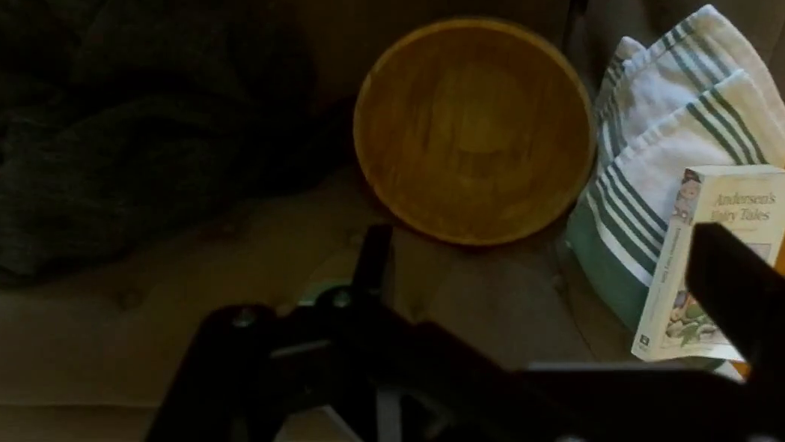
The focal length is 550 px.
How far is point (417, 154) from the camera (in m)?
0.741
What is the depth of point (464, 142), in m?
0.753
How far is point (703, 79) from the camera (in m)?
0.490
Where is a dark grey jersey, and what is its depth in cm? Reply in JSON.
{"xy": [131, 105], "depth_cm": 51.6}
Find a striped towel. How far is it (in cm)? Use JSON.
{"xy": [700, 120], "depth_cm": 49.8}
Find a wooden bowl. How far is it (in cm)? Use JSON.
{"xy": [476, 128], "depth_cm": 74.3}
